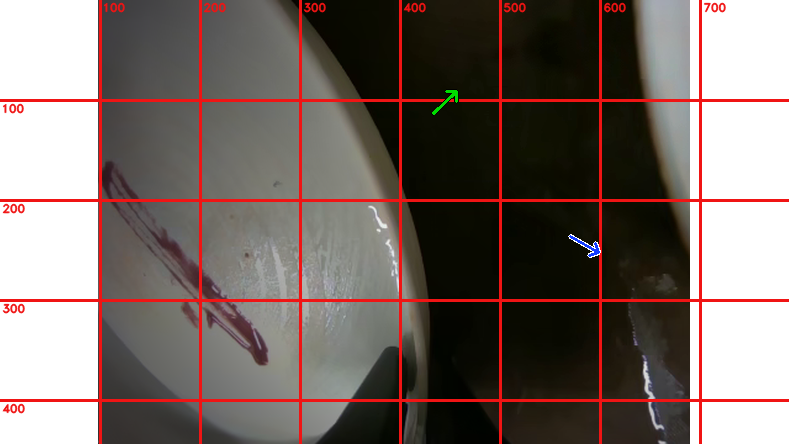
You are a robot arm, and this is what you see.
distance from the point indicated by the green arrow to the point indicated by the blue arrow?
~3.9 cm
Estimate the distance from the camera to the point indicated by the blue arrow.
7.2 cm.
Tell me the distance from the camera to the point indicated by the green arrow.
That's 7.2 cm.
